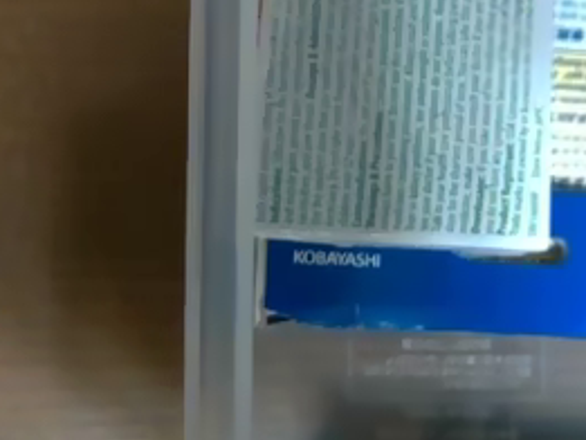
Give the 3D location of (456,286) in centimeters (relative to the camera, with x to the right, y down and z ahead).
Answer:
(3.1, 1.3, 14.4)

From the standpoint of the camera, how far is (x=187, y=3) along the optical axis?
17.3cm

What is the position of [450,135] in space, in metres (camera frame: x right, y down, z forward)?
(0.024, -0.013, 0.121)

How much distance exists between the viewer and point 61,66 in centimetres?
16.5

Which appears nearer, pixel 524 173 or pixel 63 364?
pixel 524 173

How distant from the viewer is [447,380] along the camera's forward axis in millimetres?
177

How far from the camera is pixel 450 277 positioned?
0.473 ft

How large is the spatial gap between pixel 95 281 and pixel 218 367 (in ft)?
0.113

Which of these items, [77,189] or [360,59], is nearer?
[360,59]

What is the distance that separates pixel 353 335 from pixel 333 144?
0.066m

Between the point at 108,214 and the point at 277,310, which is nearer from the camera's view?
the point at 277,310

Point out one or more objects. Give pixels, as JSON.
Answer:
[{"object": "clear wall", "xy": [218, 212]}]

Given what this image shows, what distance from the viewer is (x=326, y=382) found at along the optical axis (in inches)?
6.63

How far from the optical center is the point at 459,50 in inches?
4.83

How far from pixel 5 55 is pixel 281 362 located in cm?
9.4

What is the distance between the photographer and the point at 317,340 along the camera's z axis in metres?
0.168

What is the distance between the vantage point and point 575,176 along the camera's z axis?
0.153m
